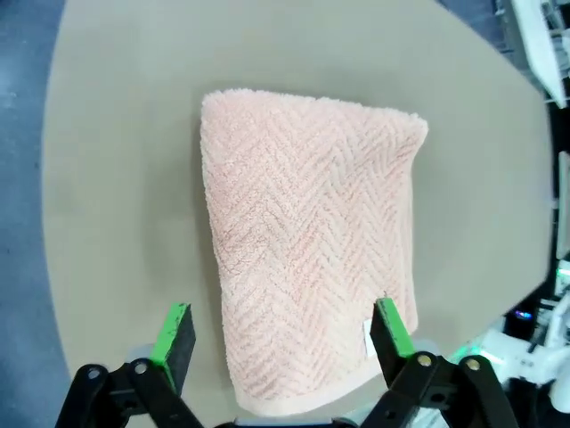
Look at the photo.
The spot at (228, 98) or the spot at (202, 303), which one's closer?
The spot at (228, 98)
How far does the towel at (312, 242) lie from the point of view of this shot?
Roughly 9.5 inches
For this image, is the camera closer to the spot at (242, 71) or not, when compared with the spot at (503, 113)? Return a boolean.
True
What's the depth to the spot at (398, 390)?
Roughly 3.3 inches
